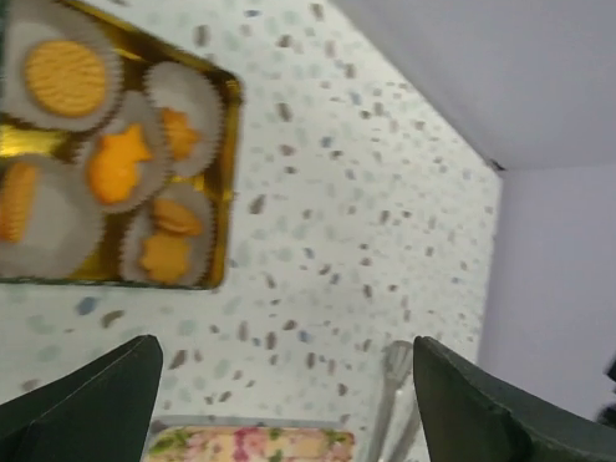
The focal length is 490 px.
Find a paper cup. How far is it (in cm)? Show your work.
Location: (39, 20)
Edge pixels: (56, 128), (68, 9)
Apparent size = √((68 − 56)² + (128 − 9)²) = 120 px
Real size ≈ 7.3 cm
Depth = focal length × real size ÷ apparent size = 490 × 7.3 ÷ 120 = 29.8 cm
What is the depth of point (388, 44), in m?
0.625
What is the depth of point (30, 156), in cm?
28.7
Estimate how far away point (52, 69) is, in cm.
30.6
